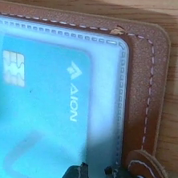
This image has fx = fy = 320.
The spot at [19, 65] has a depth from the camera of 9.5 cm.
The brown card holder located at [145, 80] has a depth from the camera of 8.1 cm.
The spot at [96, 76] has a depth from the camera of 8.4 cm.
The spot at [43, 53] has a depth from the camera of 8.9 cm.
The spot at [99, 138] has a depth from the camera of 9.0 cm.
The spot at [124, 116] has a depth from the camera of 8.6 cm.
